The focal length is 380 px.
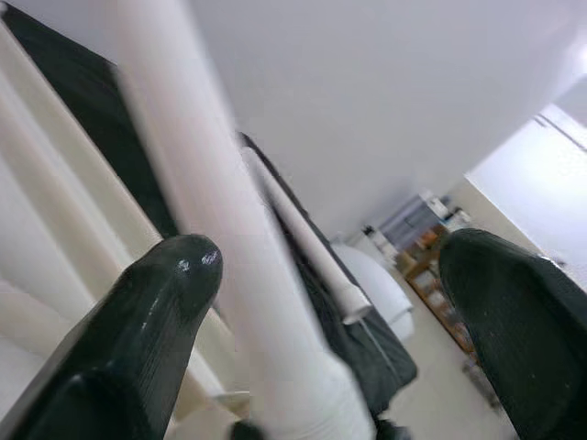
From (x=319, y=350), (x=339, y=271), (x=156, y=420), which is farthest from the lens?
(x=339, y=271)

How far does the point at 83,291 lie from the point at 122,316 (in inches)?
7.97

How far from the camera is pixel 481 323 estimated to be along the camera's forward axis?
0.083 meters

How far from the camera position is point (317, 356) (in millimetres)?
173

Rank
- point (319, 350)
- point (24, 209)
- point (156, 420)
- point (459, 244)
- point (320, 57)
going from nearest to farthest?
1. point (156, 420)
2. point (459, 244)
3. point (319, 350)
4. point (24, 209)
5. point (320, 57)

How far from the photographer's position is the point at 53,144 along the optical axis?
0.274 m

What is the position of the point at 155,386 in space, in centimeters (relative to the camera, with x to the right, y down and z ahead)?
(-2.4, 2.9, 6.3)

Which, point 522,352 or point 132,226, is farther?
point 132,226

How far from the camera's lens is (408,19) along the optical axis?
83.5 centimetres

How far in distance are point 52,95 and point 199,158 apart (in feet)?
0.663

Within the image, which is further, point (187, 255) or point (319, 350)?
point (319, 350)

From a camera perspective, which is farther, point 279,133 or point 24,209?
point 279,133

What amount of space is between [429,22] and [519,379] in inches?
38.46

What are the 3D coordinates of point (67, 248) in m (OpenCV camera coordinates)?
(-0.150, 0.020, 0.242)

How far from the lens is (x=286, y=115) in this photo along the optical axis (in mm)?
839

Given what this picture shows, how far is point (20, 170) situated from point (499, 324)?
29.4 centimetres

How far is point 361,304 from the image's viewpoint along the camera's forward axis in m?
0.525

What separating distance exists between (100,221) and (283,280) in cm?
16.6

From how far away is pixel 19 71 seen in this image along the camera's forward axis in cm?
28.4

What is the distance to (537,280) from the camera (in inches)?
2.65

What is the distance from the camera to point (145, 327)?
6.0 cm

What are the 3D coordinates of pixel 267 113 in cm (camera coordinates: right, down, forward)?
(-6.3, -22.8, 80.6)

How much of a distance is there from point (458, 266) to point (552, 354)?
32 millimetres
